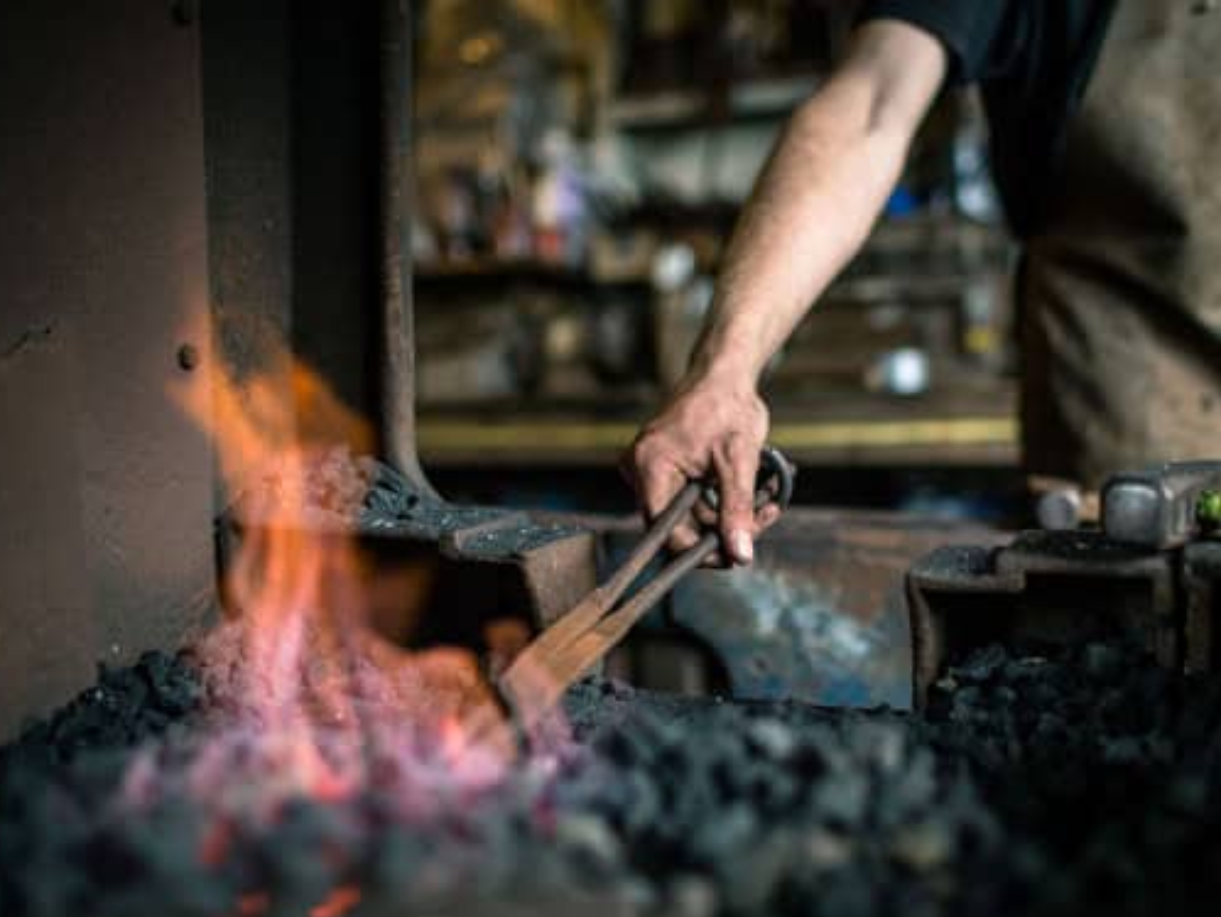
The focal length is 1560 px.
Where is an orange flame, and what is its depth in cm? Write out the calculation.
Position in the image: (317, 589)
Endpoints: (214, 359), (322, 908)
Apparent size = √((322 − 214)² + (908 − 359)²) = 560 px
Physical size ≈ 33.4 cm
Distance = focal length × physical size ÷ apparent size = 1560 × 33.4 ÷ 560 = 93.0 cm
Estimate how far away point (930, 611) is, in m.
0.835
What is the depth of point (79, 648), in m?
0.852
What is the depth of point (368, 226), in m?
0.999
